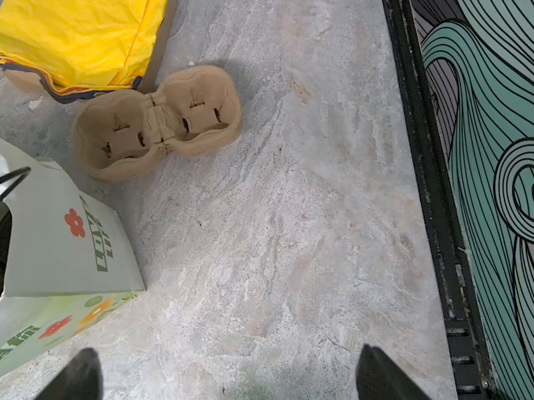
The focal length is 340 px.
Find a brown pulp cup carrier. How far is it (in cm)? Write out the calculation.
Pixel: (130, 127)
Edge pixels: (75, 150), (237, 96)
Size in pixels = √((237 - 75)² + (150 - 96)²) = 171 px
Physical size ≈ 21.9 cm
Depth = focal length · physical size / size in pixels = 340 · 21.9 / 171 = 43.5 cm
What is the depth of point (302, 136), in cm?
50.7
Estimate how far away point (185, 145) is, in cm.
43.0
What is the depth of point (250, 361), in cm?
41.7
